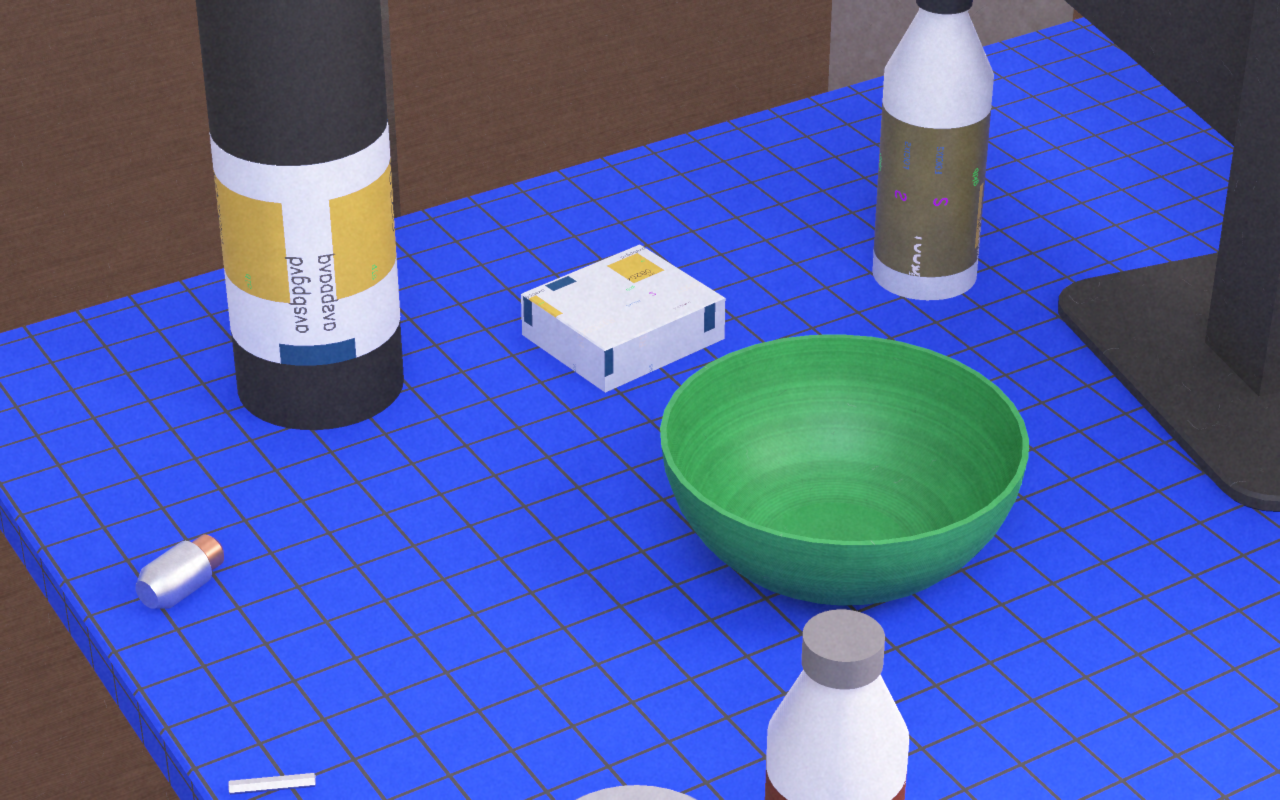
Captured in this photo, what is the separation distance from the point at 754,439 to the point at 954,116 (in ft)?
0.737

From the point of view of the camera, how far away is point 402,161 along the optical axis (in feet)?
11.168

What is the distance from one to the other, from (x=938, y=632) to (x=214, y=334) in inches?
17.73

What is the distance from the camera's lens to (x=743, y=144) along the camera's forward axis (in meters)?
1.570

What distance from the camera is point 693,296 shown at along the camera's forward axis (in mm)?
1370

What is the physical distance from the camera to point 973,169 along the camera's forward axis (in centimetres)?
138.1

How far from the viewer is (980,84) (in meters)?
1.355

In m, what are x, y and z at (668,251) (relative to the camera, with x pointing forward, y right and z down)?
(1.464, 0.016, -0.085)

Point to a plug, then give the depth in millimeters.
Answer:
(179,572), 1184 millimeters

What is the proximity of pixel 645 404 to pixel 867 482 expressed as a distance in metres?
0.137

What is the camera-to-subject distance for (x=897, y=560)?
112.9 centimetres

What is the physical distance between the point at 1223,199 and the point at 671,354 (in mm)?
375

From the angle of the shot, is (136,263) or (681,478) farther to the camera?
(136,263)

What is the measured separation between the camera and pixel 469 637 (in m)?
1.176

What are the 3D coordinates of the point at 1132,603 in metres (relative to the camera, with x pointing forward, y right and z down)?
(1.196, 0.231, 0.096)

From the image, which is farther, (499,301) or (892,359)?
(499,301)

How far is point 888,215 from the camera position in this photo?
1.404 m

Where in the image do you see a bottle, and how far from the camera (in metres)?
(838,719), 0.929 metres

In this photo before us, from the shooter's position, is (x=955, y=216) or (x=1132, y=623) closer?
(x=1132, y=623)
